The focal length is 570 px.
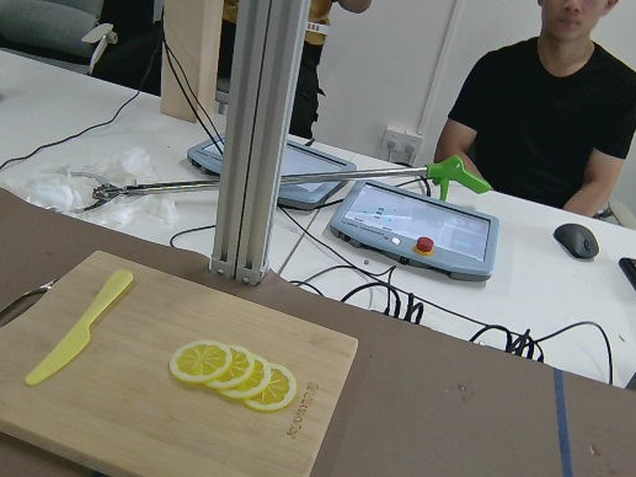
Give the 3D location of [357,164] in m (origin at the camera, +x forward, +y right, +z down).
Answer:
(1.254, 0.087, -0.165)

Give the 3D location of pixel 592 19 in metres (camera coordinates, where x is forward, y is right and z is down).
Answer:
(1.369, 0.675, -0.541)

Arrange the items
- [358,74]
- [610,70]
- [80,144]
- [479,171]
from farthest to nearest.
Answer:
[358,74] > [479,171] > [610,70] > [80,144]

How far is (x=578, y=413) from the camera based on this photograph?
614 mm

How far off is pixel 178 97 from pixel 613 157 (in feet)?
3.662

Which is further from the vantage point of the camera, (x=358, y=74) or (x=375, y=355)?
(x=358, y=74)

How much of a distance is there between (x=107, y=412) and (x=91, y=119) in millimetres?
916

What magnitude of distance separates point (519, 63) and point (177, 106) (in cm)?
91.2

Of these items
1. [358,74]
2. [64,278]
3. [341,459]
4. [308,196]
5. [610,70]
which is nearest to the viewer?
[341,459]

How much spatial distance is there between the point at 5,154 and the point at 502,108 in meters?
1.203

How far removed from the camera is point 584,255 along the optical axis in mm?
1106

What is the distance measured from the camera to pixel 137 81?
4.945 feet

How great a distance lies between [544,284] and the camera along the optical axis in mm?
1011

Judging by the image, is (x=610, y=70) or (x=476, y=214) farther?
(x=610, y=70)

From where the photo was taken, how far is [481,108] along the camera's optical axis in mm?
1572

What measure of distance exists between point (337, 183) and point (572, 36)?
0.772 meters

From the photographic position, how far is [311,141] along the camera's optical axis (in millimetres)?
1335

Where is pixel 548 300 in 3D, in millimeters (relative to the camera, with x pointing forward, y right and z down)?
(972, 398, 108)

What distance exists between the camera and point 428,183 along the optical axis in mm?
1233

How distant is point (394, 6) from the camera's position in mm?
2316

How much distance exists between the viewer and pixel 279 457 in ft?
1.610

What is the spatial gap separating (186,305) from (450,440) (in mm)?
311

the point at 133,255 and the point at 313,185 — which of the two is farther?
the point at 313,185
